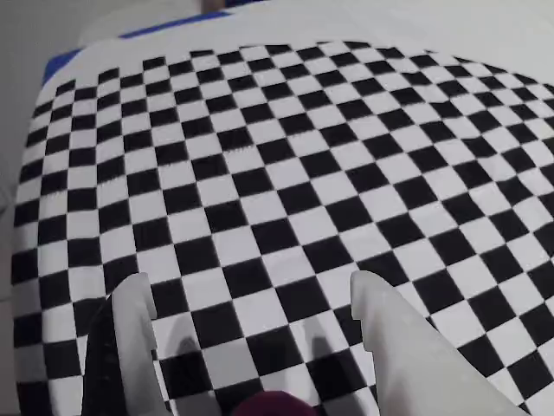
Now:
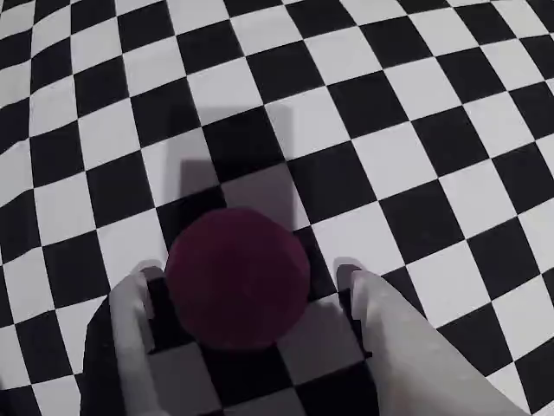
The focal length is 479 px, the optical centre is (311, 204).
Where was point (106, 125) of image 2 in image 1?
[173, 330]
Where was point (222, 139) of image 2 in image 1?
[260, 347]
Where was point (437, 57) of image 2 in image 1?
[413, 282]
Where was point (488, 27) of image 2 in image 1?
[454, 250]
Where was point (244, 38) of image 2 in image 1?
[273, 273]
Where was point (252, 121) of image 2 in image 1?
[281, 336]
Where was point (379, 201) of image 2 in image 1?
[369, 387]
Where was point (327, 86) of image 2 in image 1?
[333, 310]
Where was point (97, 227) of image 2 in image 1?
[170, 399]
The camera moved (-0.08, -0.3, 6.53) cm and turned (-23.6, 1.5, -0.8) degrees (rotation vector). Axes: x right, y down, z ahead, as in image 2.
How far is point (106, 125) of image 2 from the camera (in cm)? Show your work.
Match in image 1: (173, 330)
Lens distortion: too large to triangulate
Depth: about 14.3 cm
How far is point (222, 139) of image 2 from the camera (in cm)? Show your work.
Match in image 1: (260, 347)
Lens distortion: too large to triangulate
Depth: about 14.1 cm
